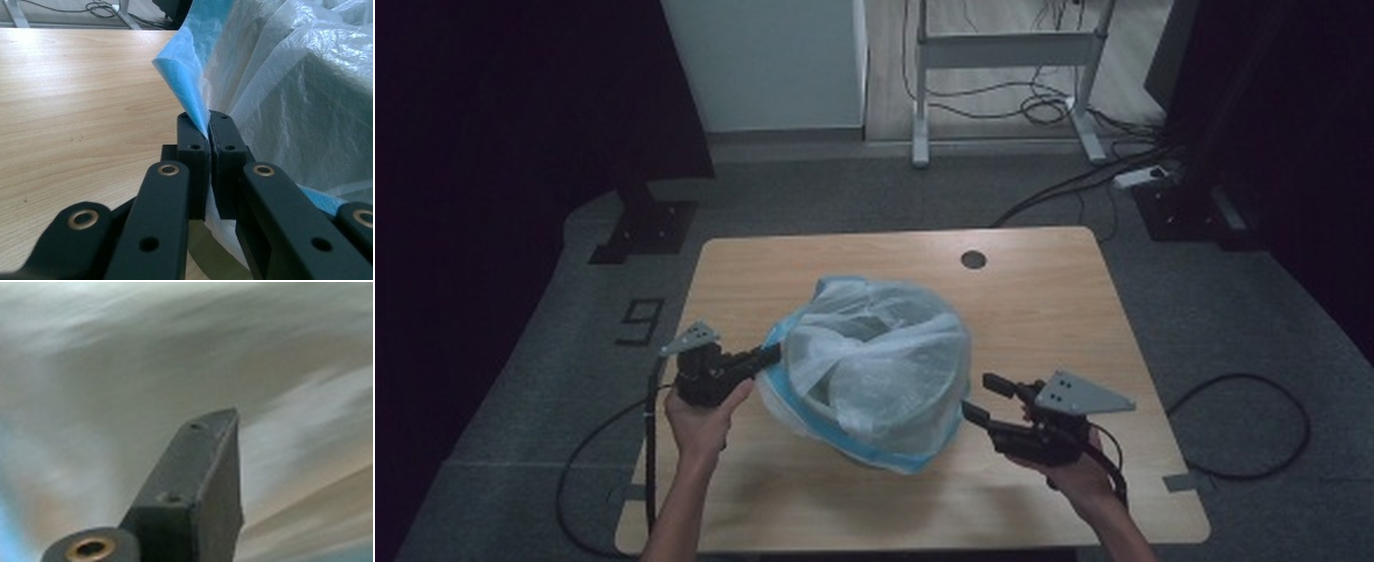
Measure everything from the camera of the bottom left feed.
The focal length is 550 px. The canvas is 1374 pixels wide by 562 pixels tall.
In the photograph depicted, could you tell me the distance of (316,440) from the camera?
0.136m

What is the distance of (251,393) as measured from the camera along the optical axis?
13.7 centimetres

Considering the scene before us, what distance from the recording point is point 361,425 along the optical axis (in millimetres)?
138

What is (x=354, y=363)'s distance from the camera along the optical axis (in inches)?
5.33

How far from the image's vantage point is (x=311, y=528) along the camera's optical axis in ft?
0.496

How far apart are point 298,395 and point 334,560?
0.168ft

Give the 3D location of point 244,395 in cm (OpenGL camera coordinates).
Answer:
(1.5, 0.7, -13.7)

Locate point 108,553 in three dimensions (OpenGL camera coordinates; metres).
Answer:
(-0.009, -0.016, -0.070)

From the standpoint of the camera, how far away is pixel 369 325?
13.1 cm

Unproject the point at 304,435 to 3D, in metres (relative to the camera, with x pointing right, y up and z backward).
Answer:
(0.030, -0.004, -0.137)

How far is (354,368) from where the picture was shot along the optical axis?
136 millimetres

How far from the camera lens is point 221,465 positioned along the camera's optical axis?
8.7 cm

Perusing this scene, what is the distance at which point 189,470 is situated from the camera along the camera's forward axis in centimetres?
8.2
